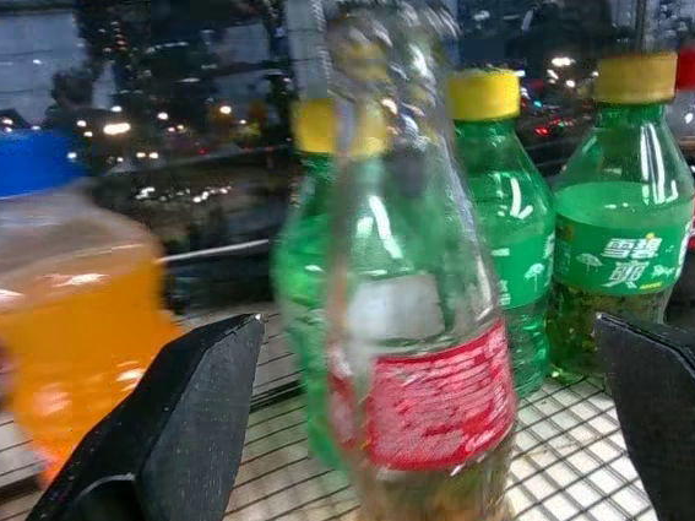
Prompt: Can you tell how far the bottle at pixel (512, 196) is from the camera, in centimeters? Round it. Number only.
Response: 20

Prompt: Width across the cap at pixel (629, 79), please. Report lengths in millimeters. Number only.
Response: 18

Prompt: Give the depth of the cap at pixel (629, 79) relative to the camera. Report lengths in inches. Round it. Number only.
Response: 8

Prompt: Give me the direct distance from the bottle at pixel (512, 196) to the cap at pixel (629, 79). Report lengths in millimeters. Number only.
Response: 66

